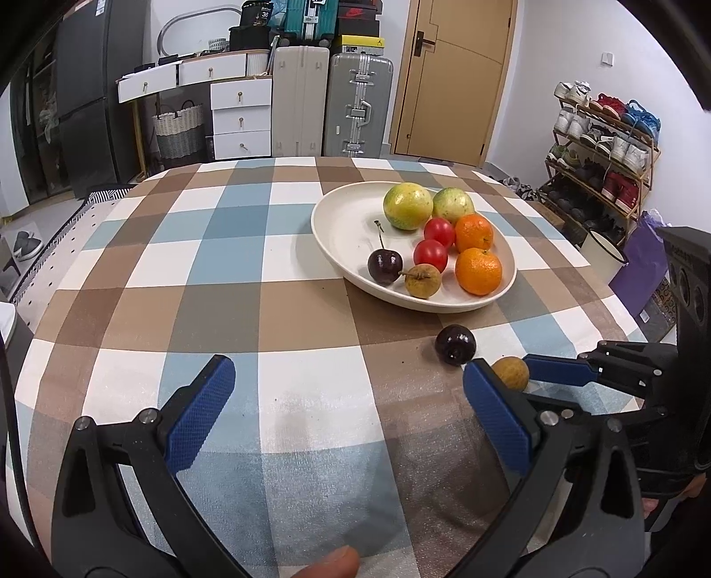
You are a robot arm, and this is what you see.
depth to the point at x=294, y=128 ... 148.0 centimeters.
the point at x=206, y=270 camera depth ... 24.1 centimeters.
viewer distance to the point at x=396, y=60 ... 162.6 centimeters.
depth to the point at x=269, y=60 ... 118.1 centimeters.
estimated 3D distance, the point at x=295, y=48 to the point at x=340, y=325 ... 166.5 centimeters.
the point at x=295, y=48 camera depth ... 113.1 centimeters.
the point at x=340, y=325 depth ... 21.4 centimeters.
